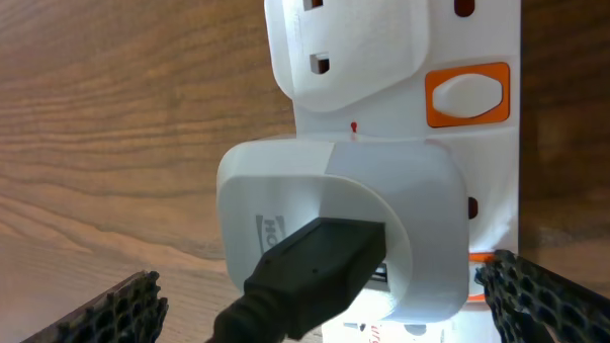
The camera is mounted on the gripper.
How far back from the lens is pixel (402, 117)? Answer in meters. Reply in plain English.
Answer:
Pixel (402, 117) sits 0.093 meters from the camera.
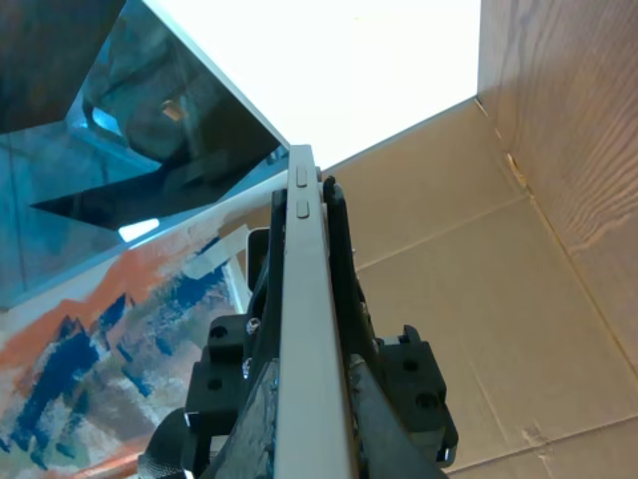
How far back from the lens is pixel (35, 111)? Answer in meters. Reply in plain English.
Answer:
Pixel (35, 111) sits 0.554 meters from the camera.
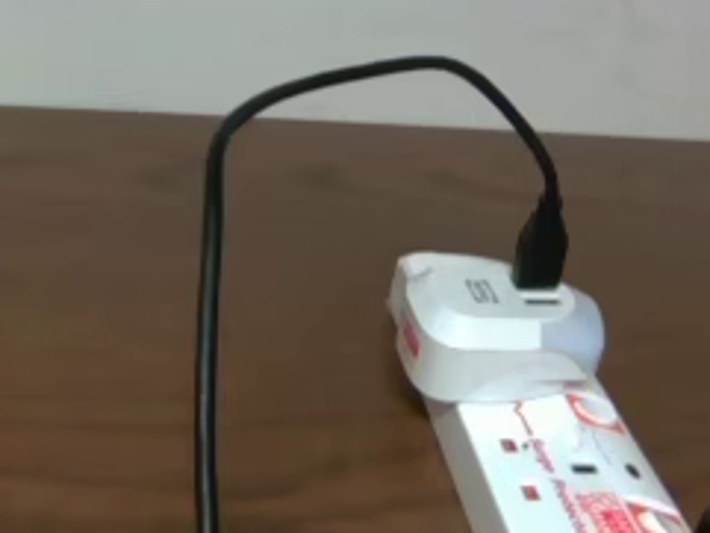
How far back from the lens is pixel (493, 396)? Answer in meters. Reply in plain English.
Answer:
Pixel (493, 396) sits 0.356 meters from the camera.
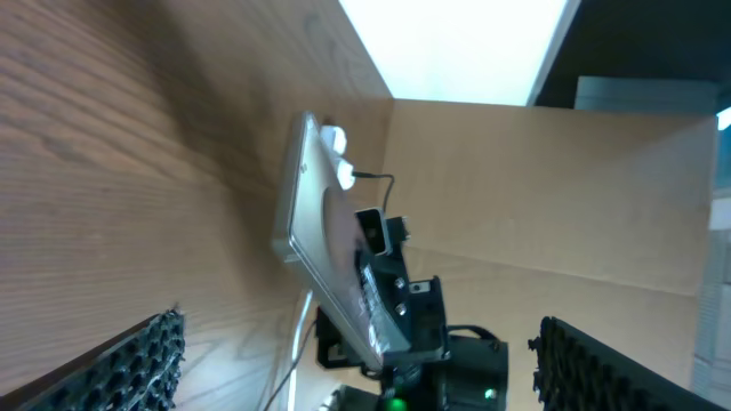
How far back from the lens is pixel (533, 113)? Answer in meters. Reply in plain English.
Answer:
Pixel (533, 113) sits 0.947 meters from the camera.
